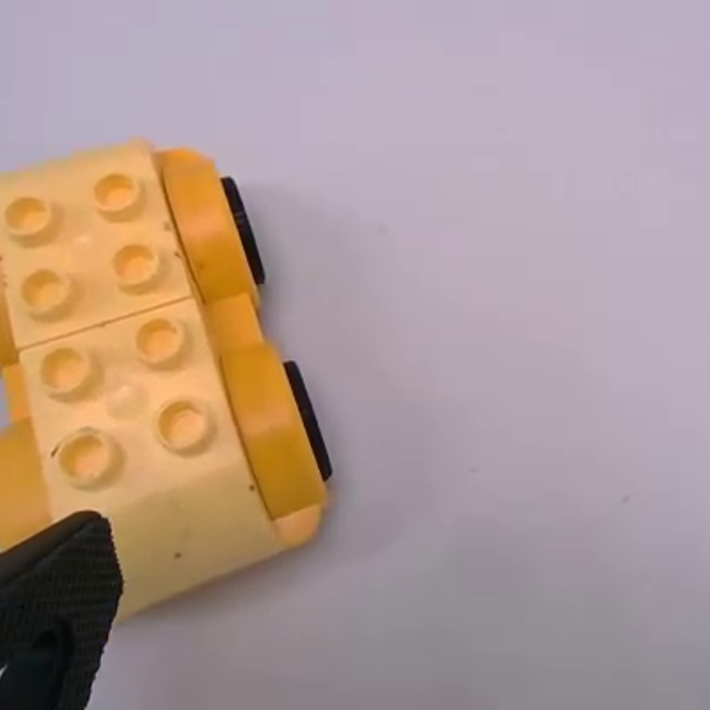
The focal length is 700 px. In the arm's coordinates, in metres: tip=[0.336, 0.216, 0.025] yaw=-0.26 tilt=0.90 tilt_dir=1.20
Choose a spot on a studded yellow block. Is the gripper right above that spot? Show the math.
Studded yellow block: pixel (100, 284)
Spot straight below the gripper: (409, 574)
Error right in the picture: about -0.061 m
Error up in the picture: about 0.048 m
Picture right, in the arm's axes = (cos(yaw), sin(yaw)) = (cos(-0.26), sin(-0.26)) = (0.966, -0.257)
Picture up, in the arm's axes = (-sin(yaw), cos(yaw)) = (0.257, 0.966)
Move = error right * picture right + error up * picture up = -0.061 * (0.966, -0.257) + 0.048 * (0.257, 0.966) = (-0.047, 0.062) m
New position = tip + move = (0.336, 0.216) + (-0.047, 0.062) = (0.289, 0.278) m
Length of the move = sqrt((-0.047)^2 + 0.062^2) = 0.078 m
Lined up (within 0.02 m)? 0.078 >= 0.02, so no
